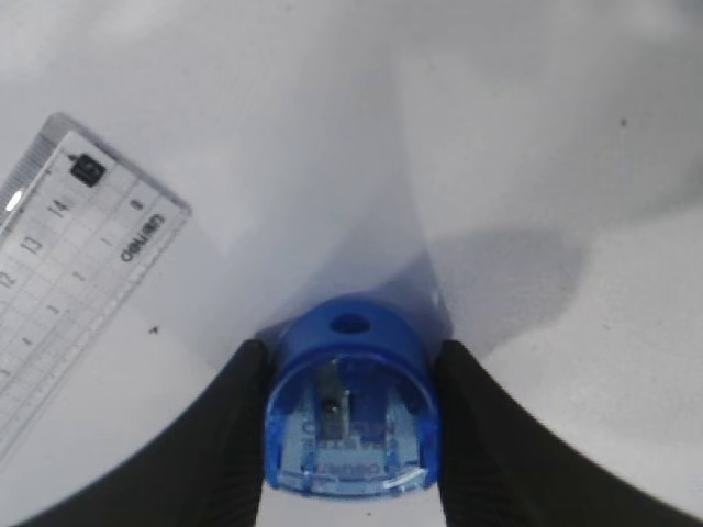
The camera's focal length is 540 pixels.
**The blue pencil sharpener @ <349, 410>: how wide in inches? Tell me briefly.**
For the blue pencil sharpener @ <349, 410>, the width is 1.2 in.

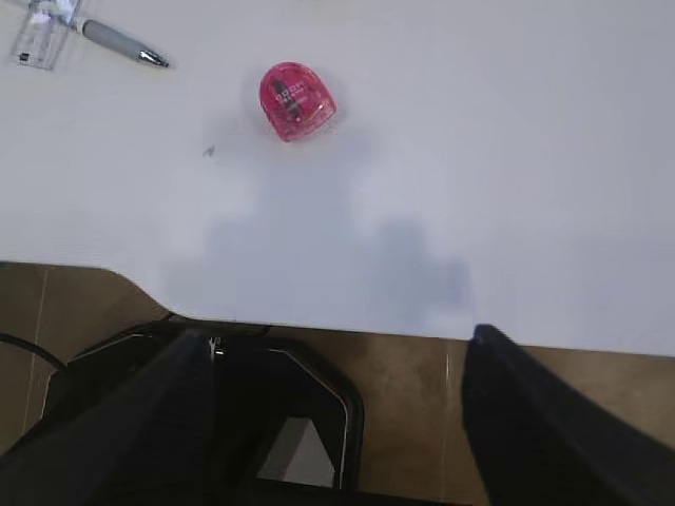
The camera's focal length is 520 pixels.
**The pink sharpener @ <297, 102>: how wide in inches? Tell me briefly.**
For the pink sharpener @ <297, 102>, the width is 1.4 in.

